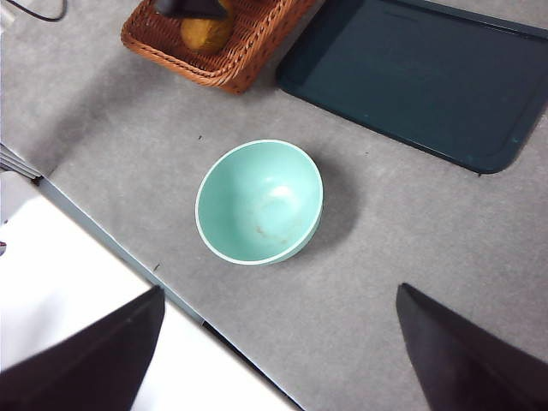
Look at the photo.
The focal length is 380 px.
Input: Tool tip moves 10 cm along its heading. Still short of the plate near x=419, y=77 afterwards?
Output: Yes
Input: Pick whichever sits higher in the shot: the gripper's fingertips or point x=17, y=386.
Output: The gripper's fingertips
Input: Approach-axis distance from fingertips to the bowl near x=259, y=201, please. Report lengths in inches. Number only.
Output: 10.6
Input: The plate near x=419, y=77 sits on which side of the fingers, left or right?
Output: right
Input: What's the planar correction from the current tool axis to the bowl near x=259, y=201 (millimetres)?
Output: 23 to the left, then 69 down
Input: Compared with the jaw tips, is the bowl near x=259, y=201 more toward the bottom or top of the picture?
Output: Top
